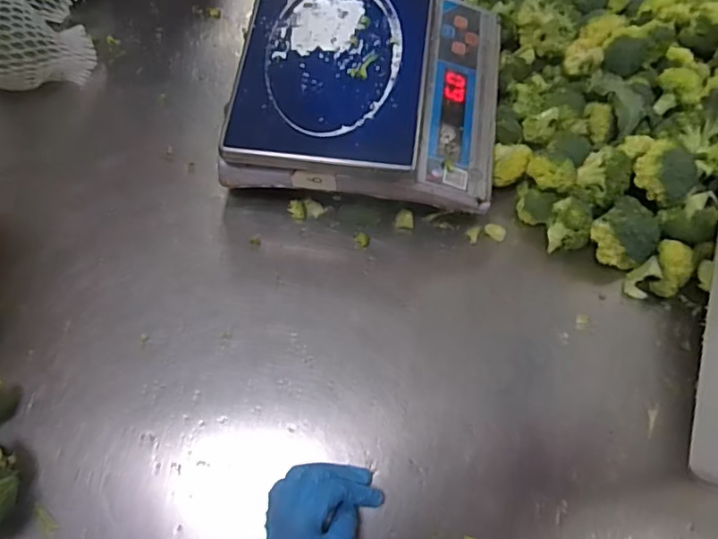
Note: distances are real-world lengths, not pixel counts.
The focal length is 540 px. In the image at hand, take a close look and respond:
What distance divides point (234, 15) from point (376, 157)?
36.5 centimetres

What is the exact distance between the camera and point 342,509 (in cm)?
48.7

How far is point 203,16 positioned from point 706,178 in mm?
662

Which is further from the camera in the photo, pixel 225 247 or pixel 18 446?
pixel 225 247

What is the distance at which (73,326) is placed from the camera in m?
0.584

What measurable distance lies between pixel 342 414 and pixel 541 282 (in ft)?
0.892

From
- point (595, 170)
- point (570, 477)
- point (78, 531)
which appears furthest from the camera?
point (595, 170)

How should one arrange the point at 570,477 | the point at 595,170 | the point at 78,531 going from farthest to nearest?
the point at 595,170 → the point at 570,477 → the point at 78,531

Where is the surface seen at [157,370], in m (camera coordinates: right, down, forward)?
(-0.221, 0.110, 0.568)

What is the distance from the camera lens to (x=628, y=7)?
745 millimetres

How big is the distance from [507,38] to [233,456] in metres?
0.608

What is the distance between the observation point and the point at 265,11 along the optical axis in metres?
0.620

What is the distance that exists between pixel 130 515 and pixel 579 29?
2.526 feet

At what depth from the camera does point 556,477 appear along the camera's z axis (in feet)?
1.817

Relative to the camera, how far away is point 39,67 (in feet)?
2.171

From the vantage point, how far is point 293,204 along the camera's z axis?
2.113 ft

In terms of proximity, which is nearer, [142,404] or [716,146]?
[142,404]

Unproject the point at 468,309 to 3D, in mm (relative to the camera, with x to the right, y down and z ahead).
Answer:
(120, 44, 610)

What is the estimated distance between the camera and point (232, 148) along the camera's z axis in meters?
0.564

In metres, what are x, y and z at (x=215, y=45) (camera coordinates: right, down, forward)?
(-0.200, -0.310, 0.734)

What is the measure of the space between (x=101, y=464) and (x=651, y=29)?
772 millimetres

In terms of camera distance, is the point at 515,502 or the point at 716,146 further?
the point at 716,146

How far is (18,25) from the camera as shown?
62.4 cm
